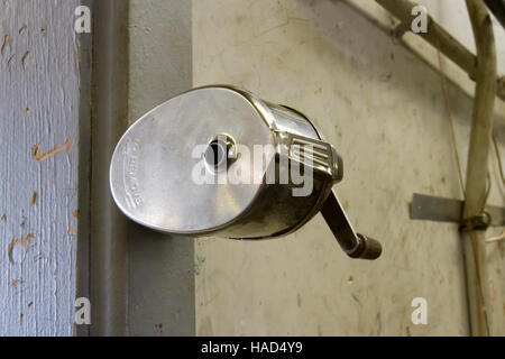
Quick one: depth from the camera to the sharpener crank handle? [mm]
approximately 431 millimeters
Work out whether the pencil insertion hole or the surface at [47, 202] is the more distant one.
the surface at [47, 202]
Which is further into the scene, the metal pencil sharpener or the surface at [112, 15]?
the surface at [112, 15]
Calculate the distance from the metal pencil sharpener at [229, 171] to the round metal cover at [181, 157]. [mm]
approximately 34 millimeters
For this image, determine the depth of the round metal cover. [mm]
approximately 388 millimeters
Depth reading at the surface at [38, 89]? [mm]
approximately 496 millimeters
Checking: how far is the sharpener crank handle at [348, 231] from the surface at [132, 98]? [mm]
approximately 154 millimeters
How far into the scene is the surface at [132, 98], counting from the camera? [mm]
approximately 471 millimeters
